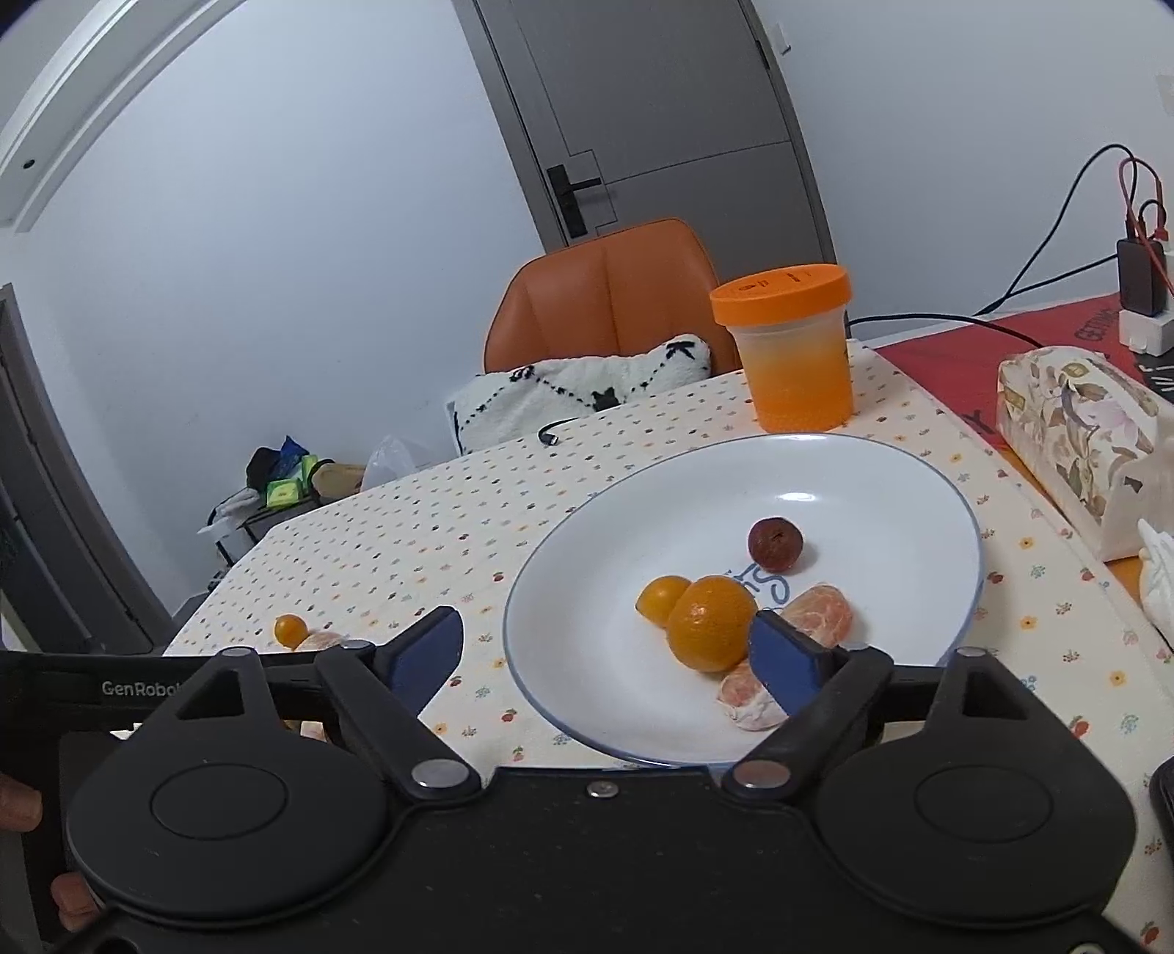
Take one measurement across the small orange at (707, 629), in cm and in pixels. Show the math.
Actual size ≈ 3.8 cm
Edges: (698, 671), (721, 576)
Size in the image = √((721 - 698)² + (671 - 576)²) = 98 px
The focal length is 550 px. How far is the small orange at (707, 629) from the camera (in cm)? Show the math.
Distance from the camera = focal length · actual size / size in the image = 550 · 3.8 / 98 = 21.3 cm
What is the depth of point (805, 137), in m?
1.385
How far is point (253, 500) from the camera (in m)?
1.799
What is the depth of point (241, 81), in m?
1.233
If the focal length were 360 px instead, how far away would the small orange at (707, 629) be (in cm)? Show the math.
Distance from the camera = focal length · actual size / size in the image = 360 · 3.8 / 98 = 14.0 cm
